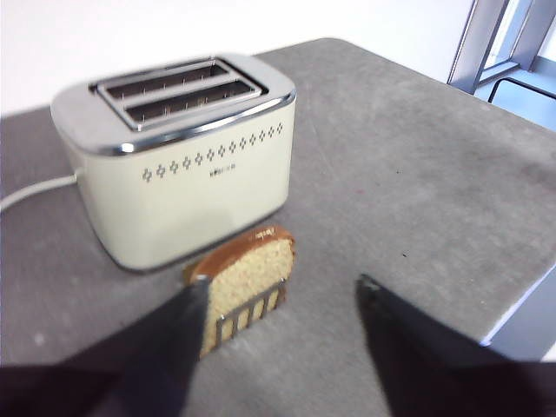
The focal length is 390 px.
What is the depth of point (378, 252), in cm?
51.7
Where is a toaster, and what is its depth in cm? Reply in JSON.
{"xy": [178, 148], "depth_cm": 37.6}
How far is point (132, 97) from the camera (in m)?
0.413
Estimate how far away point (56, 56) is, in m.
0.703
